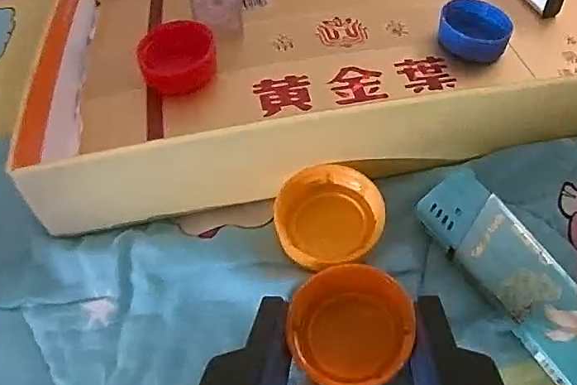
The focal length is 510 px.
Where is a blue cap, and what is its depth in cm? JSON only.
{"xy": [476, 29], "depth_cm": 20.6}
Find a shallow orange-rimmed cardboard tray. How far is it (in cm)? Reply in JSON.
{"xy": [278, 154], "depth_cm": 13.7}
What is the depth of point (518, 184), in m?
0.161
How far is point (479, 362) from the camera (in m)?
0.089
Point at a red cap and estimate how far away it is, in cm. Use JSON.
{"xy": [177, 56], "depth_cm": 18.5}
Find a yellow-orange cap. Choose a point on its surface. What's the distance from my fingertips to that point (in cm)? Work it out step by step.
Where the fingertips would meet: pixel (351, 313), depth ≈ 13.1 cm
Yellow-orange cap: pixel (331, 214), depth ≈ 14.5 cm
Forward = object depth - fingertip depth = 14.5 - 13.1 = 1.4 cm
Right of the fingertips ≈ -0.6 cm
Down from the fingertips ≈ -2.5 cm
Distance = √(forward² + right² + down²) = √(1.4² + (-0.6)² + (-2.5)²) = 2.9 cm
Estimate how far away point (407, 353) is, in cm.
11.1
